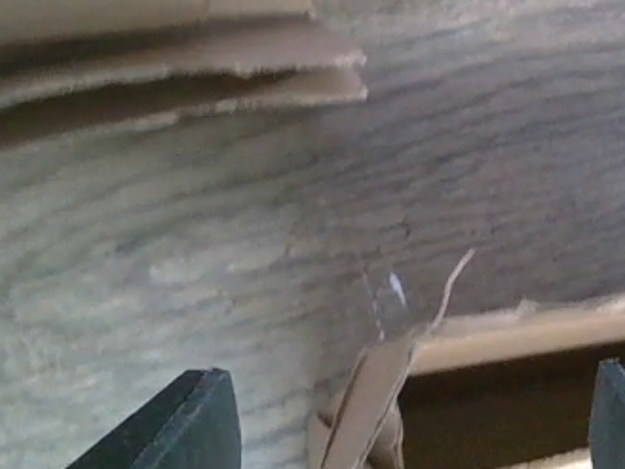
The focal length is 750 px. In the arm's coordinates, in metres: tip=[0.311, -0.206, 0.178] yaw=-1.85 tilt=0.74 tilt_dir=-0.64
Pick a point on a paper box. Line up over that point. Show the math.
Paper box: pixel (449, 460)
Spot straight below the gripper: (266, 361)
Offset right in the picture ≈ 0.057 m
Offset up in the picture ≈ -0.032 m
Picture right, in the arm's axes = (cos(yaw), sin(yaw)) = (cos(-1.85), sin(-1.85)) = (-0.276, -0.961)
Picture up, in the arm's axes = (-sin(yaw), cos(yaw)) = (0.961, -0.276)
Move = offset right · picture right + offset up · picture up = 0.057 · (-0.276, -0.961) + (-0.032) · (0.961, -0.276) = (-0.046, -0.046) m
Target = tip + move = (0.311, -0.206) + (-0.046, -0.046) = (0.265, -0.252) m
Distance to move = √((-0.046)² + (-0.046)²) = 0.065 m
Lined up before moving (within 0.02 m)? 0.065 ≥ 0.02, so no
